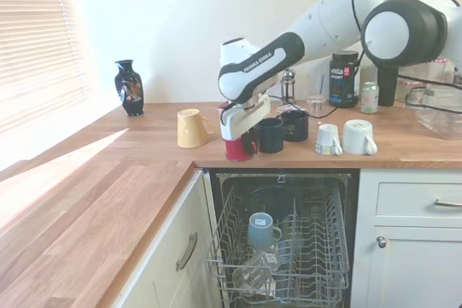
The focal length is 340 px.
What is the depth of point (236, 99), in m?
0.802
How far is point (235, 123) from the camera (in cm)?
94.0
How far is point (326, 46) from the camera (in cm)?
66.3
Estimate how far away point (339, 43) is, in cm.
65.4
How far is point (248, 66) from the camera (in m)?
0.745
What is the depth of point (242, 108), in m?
0.950
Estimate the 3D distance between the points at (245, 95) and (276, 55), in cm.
13.1
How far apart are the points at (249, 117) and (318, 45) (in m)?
0.367
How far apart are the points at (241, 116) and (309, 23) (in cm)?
36.7
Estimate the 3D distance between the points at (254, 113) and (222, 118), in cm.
12.7
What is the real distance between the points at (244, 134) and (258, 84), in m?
0.275
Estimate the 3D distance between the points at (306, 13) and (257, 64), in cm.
14.1
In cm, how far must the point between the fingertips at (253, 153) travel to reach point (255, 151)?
1.1
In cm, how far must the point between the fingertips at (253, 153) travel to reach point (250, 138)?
6.2
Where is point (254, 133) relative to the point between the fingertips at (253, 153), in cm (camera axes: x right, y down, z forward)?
0.5, -6.1, -2.8
